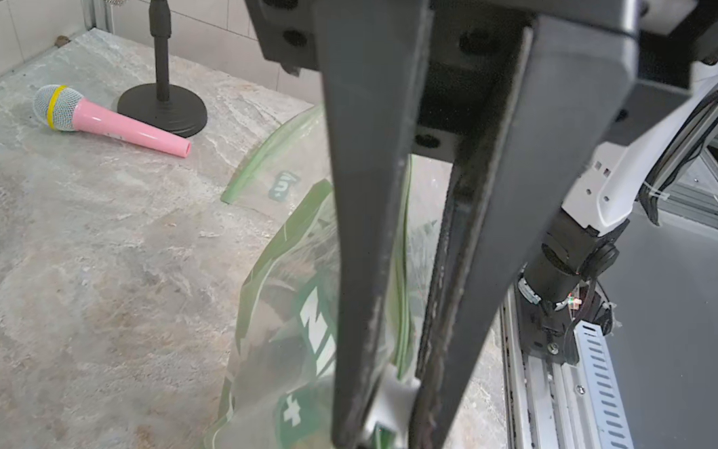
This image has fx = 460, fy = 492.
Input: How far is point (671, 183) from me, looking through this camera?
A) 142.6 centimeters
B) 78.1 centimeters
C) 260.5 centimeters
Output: B
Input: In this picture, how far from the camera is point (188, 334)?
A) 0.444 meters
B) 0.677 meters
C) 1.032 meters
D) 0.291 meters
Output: A
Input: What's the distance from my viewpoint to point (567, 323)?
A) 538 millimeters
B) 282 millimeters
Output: A
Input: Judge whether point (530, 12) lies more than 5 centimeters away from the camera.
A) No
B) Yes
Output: B
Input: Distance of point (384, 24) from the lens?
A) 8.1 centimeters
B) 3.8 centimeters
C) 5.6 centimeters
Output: A
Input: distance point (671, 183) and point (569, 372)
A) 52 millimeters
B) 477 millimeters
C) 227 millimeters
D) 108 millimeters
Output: B
